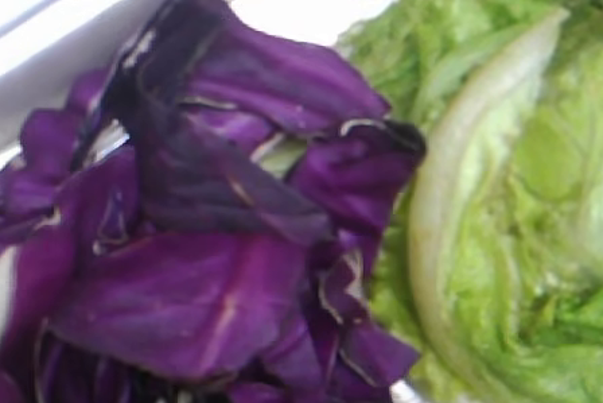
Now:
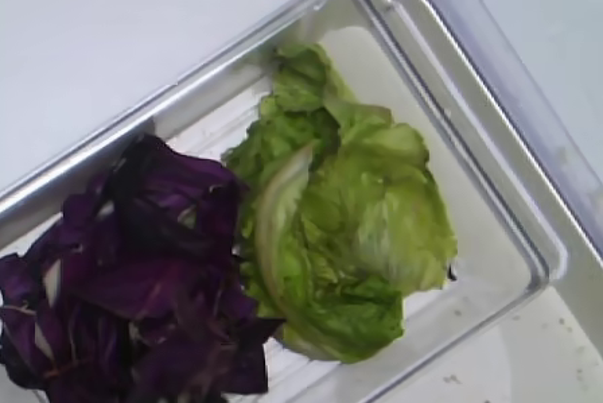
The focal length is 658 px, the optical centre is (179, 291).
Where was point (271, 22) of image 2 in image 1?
out of view
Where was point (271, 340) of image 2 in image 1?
[400, 387]
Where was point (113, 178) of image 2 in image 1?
[125, 77]
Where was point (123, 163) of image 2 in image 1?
[147, 45]
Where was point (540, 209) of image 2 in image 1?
out of view
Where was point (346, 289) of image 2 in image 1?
[562, 309]
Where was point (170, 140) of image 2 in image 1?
[235, 4]
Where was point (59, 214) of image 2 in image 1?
[17, 147]
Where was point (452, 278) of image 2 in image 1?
out of view
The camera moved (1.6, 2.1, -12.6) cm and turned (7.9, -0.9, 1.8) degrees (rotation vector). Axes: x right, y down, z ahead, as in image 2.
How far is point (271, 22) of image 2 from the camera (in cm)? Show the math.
In image 1: out of view, so can't triangulate
Estimated depth ≈ 26.1 cm
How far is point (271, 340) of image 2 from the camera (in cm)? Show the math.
In image 1: (400, 387)
Lens distortion: small
Without the rotation = (400, 387) rotated by (-7.9, 0.9, -1.8) degrees = (423, 475)
Shift in x = 423 - 271 = 152 px
Pixels from centre = 423 - 179 = 244 px
Depth = (focal length · move right - pixels from centre · move ahead) / shift = (658 · 1.6 - 244 · (-12.6)) / 152 = (1052.8 - (-3074.4)) / 152 = 4127.2 / 152 = 27.2 cm
